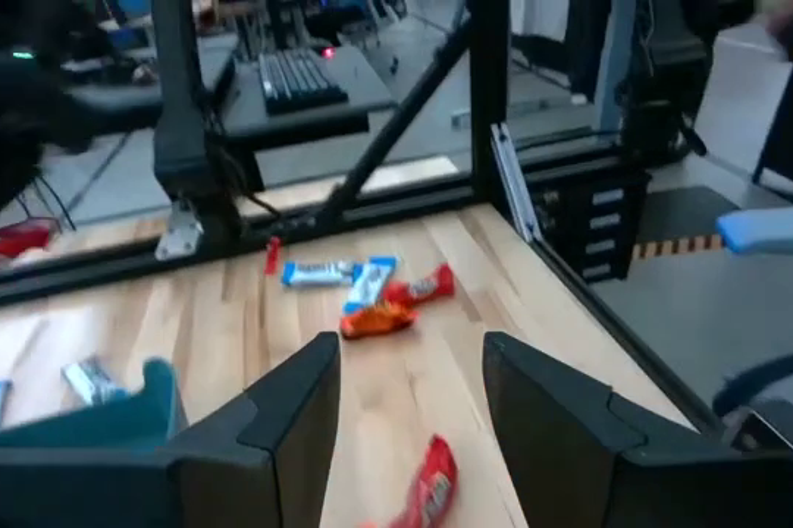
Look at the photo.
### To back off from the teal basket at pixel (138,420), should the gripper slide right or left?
right

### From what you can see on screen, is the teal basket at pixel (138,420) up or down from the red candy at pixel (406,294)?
down

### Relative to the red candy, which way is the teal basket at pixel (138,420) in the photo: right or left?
left

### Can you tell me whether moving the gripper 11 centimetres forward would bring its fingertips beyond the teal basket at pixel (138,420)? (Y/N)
N

